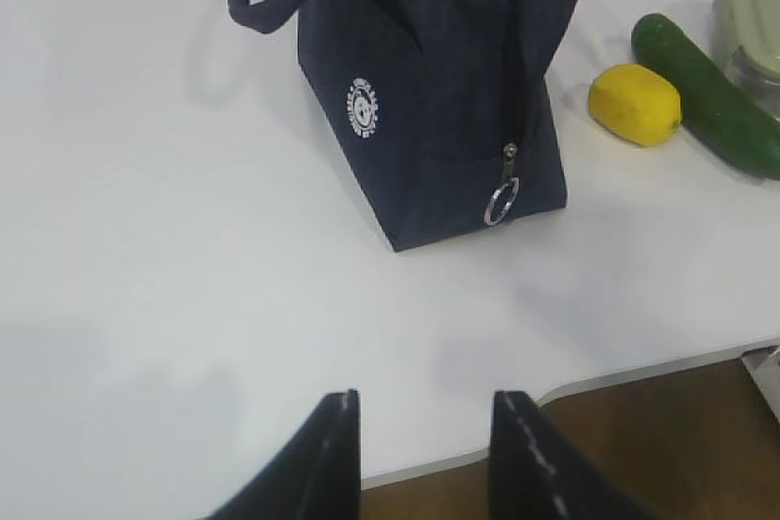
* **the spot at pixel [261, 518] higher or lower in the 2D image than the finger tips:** lower
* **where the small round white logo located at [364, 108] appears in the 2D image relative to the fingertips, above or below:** above
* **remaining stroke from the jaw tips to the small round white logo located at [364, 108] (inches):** 11
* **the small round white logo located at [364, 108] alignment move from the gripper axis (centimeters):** left: 3 and up: 3
